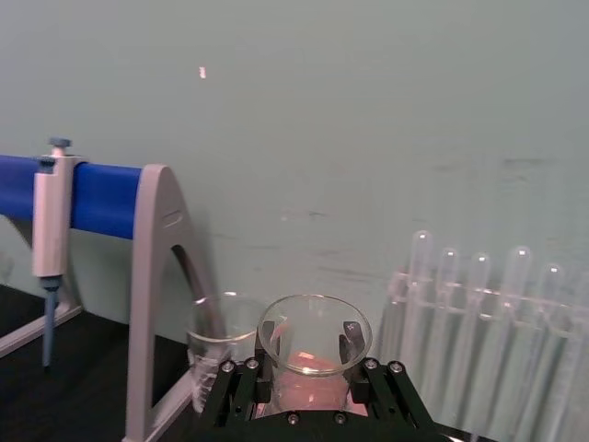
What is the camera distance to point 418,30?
294 mm

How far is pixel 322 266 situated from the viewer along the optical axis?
394 mm

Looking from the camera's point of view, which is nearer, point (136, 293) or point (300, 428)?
point (300, 428)

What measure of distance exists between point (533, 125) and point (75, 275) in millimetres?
636

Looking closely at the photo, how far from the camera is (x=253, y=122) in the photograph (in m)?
0.377

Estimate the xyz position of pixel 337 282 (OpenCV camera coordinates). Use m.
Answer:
(0.049, 0.066, 0.392)

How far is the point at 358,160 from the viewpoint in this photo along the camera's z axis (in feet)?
1.131

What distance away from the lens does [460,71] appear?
0.290 m

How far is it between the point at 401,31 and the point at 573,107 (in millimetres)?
143

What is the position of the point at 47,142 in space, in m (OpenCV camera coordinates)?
(-0.351, -0.113, 0.515)

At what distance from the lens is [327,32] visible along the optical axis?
1.060 ft

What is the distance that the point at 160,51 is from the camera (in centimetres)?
39.8

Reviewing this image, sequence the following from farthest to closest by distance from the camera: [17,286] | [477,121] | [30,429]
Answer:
[17,286] > [30,429] > [477,121]

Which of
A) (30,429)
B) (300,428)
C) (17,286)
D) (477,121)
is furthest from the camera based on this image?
(17,286)

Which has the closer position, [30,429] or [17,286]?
[30,429]

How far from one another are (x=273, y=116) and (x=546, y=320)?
0.312 m

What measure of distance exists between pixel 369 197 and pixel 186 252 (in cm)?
19.6

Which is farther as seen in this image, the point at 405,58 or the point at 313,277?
the point at 313,277

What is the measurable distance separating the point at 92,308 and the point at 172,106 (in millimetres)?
374

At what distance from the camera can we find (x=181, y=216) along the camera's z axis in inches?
14.30

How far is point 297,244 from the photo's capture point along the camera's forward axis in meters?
0.398

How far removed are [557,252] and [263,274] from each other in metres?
0.288

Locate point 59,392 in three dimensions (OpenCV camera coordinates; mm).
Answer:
(-276, 203, 425)
